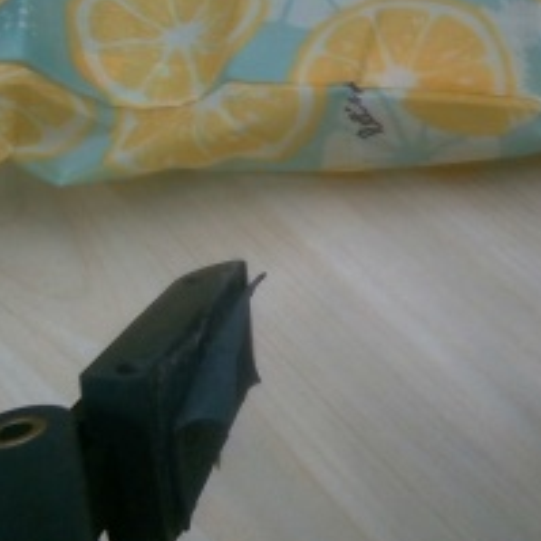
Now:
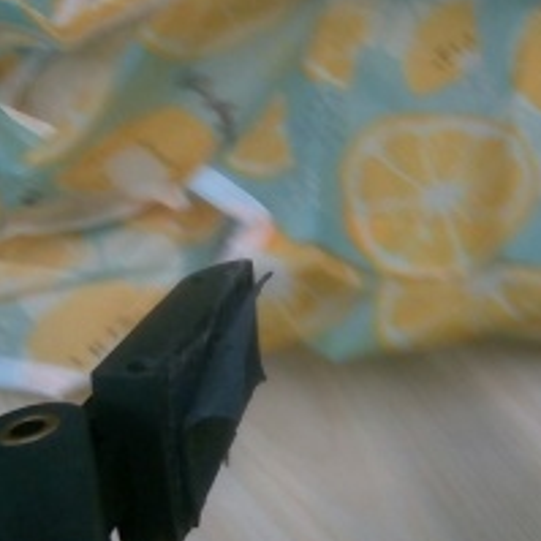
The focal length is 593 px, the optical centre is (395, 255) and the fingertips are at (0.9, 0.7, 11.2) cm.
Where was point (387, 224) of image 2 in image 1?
[123, 61]
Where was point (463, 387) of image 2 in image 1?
[195, 199]
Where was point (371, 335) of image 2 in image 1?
[101, 162]
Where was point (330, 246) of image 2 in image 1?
[43, 69]
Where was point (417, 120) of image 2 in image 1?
out of view
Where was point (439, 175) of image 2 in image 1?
[181, 17]
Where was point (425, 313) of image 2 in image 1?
[153, 135]
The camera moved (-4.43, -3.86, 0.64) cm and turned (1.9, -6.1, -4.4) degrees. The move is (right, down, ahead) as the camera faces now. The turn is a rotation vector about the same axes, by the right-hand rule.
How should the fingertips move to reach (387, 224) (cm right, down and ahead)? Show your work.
Match in image 1: (123, 61)
Lens distortion: small
Corrected for the turn = (123, 61) rotated by (-1.9, 6.1, 4.4) degrees = (212, 73)
Shift in x = 212 - 387 = -175 px
Pixels from centre = 212 - 395 = -183 px
Depth = (focal length * move right - pixels from centre * move ahead) / shift = (593 * (-4.43) - (-183) * 0.64) / (-175) = (-2626.99 - (-117.12)) / (-175) = -2509.87 / (-175) = 14.3 cm
Right of the camera = (x - centre x) * depth / focal length = (387 - 395) * 14.3 / 593 = -0.2 cm
Down from the camera = (y - centre y) * depth / focal length = (224 - 255) * 14.3 / 593 = -0.7 cm
From the fingertips = (right, down, depth) - fingertips = (-0.2, -0.7, 14.3) - (0.9, 0.7, 11.2) = (-1.1, -1.4, 3.1) cm
Between the fingers? no
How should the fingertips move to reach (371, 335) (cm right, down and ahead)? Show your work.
Match in image 1: (101, 162)
Lens distortion: small
Corrected for the turn = (101, 162) rotated by (-1.9, 6.1, 4.4) degrees = (184, 167)
Shift in x = 184 - 371 = -187 px
Pixels from centre = 184 - 395 = -211 px
Depth = (focal length * move right - pixels from centre * move ahead) / shift = (593 * (-4.43) - (-211) * 0.64) / (-187) = (-2626.99 - (-135.04)) / (-187) = -2491.95 / (-187) = 13.3 cm
Right of the camera = (x - centre x) * depth / focal length = (371 - 395) * 13.3 / 593 = -0.5 cm
Down from the camera = (y - centre y) * depth / focal length = (335 - 255) * 13.3 / 593 = 1.8 cm
From the fingertips = (right, down, depth) - fingertips = (-0.5, 1.8, 13.3) - (0.9, 0.7, 11.2) = (-1.4, 1.1, 2.1) cm
Between the fingers? no
